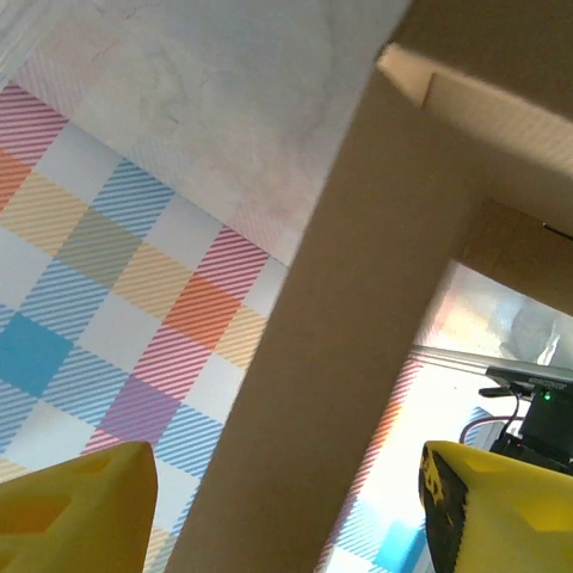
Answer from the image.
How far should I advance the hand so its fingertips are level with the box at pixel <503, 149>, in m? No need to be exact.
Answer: About 0.15 meters along the axis.
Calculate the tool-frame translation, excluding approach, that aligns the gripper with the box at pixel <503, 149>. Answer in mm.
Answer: It's 101 millimeters to the right and 35 millimeters up.
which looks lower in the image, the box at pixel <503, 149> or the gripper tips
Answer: The gripper tips are lower in the image.
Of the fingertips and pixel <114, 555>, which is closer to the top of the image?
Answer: The fingertips are nearer the top of the image than pixel <114, 555>.
